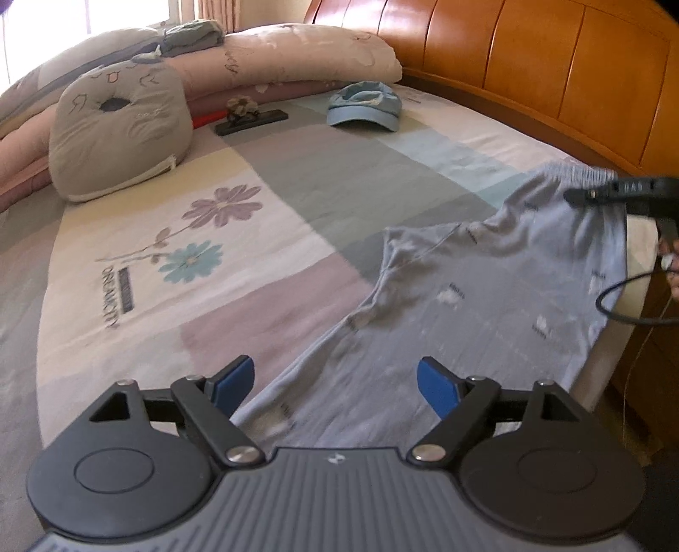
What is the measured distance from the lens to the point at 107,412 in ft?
0.23

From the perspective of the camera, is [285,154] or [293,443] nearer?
[293,443]

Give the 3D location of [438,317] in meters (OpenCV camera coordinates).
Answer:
(0.089, 0.027, 0.263)

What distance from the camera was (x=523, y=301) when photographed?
0.28m

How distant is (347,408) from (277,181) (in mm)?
339

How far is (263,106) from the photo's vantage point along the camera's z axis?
0.73m

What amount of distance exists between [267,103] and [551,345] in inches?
33.23

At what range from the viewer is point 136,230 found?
36.0 cm

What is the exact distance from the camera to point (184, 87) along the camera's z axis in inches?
22.14

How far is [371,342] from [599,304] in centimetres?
27.9

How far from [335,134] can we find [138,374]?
0.53m

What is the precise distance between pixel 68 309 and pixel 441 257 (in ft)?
1.37

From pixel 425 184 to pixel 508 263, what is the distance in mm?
180

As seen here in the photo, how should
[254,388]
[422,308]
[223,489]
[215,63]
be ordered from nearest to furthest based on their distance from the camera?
[223,489]
[254,388]
[422,308]
[215,63]

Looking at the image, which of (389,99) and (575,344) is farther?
(389,99)

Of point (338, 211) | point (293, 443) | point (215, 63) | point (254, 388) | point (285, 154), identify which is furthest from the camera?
point (215, 63)

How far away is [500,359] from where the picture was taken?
9.18 inches

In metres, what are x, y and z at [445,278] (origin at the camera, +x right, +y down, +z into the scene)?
(0.107, -0.007, 0.293)

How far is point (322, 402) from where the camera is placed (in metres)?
0.21

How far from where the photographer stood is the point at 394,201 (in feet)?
1.30

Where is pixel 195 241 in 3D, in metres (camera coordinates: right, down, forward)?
(-0.165, -0.052, 0.342)

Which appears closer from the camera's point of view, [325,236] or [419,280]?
[419,280]

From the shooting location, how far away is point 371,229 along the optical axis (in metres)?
0.35
